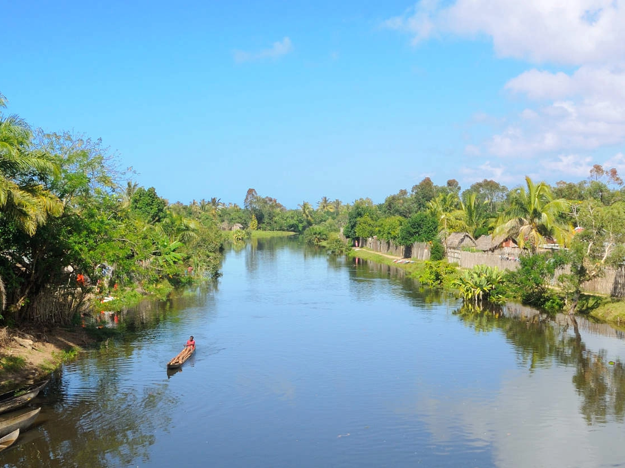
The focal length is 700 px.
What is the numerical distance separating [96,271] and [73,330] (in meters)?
2.46

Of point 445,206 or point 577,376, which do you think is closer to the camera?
point 577,376

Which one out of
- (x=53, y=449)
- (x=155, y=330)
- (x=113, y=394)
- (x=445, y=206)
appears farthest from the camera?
(x=445, y=206)

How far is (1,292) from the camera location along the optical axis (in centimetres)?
1856

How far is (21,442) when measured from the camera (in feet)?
48.0

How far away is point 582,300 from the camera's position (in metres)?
31.7

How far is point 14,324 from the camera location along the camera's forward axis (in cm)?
2279

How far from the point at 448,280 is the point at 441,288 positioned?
835mm

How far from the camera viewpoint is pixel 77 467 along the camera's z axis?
13354mm

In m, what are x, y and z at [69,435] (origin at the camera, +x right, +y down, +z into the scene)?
(-5.17, 4.32, 15.20)

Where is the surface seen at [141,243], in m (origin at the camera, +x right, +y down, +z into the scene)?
(-6.17, 0.35, 25.68)

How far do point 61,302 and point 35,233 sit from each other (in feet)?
15.8

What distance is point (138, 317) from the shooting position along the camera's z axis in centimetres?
3218

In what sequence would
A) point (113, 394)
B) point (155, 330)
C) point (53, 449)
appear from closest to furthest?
point (53, 449), point (113, 394), point (155, 330)

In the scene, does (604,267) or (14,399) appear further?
(604,267)

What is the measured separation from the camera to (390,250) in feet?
244

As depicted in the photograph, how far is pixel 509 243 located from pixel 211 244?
2319cm

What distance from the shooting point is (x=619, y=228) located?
96.9 ft

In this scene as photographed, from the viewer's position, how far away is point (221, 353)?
23947mm

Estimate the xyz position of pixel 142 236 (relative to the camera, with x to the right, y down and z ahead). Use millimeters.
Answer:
(-6929, 95, 28940)

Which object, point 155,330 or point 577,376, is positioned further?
point 155,330

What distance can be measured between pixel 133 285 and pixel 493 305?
1888 centimetres

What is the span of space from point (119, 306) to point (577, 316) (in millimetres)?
20811
